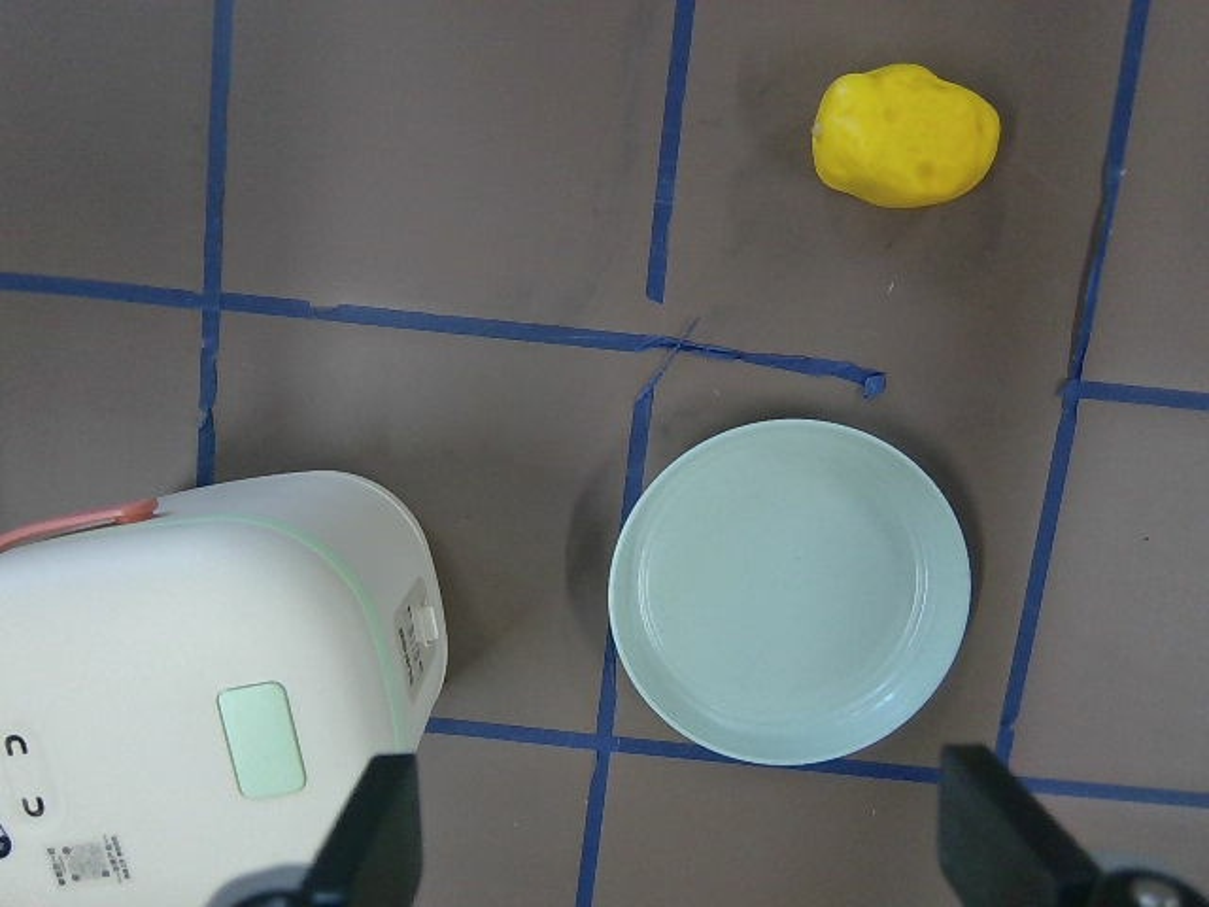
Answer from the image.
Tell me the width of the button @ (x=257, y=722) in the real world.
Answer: 1.1in.
